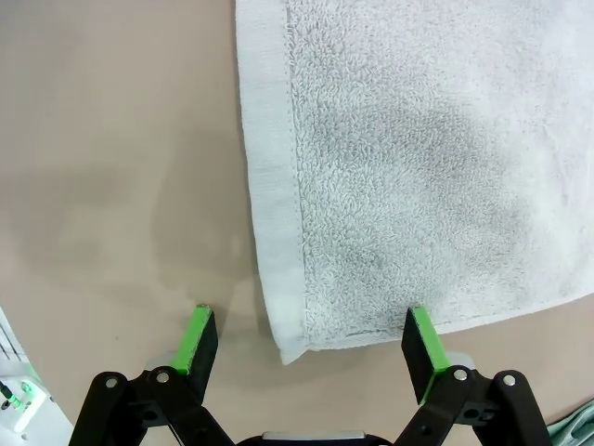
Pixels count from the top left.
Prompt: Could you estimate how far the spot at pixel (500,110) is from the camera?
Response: 0.117m

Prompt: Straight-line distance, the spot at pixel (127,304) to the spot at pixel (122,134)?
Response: 0.078m

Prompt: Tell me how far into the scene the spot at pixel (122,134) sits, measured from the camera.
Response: 0.113m

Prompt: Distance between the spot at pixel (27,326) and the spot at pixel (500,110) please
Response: 0.267m

